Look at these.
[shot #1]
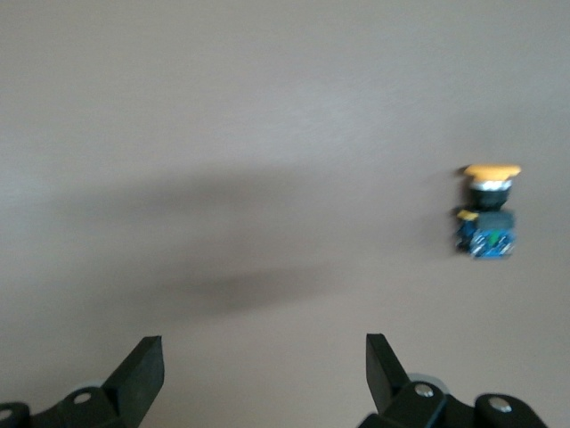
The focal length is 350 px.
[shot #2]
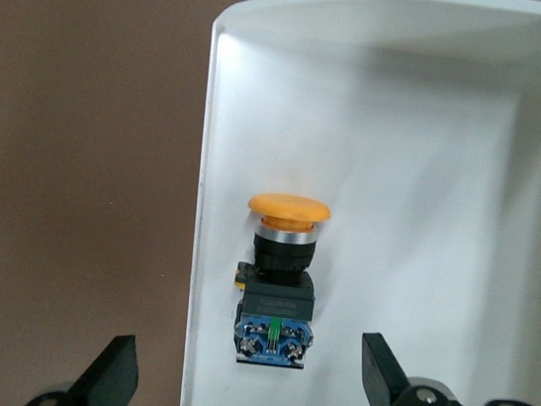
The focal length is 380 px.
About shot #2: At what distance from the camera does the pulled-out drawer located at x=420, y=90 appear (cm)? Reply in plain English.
Approximately 19.4 cm.
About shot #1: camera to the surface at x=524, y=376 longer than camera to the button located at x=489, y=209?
Yes
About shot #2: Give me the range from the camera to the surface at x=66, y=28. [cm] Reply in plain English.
I'd say 38.0 cm.
